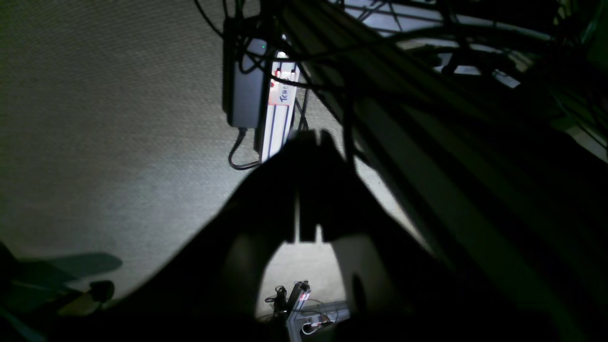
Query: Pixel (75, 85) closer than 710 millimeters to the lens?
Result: yes
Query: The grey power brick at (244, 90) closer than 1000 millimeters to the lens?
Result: yes
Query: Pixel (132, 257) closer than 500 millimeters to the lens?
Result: no
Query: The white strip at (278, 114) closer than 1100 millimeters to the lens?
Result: yes
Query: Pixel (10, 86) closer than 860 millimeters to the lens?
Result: yes
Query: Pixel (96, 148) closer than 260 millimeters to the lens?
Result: no
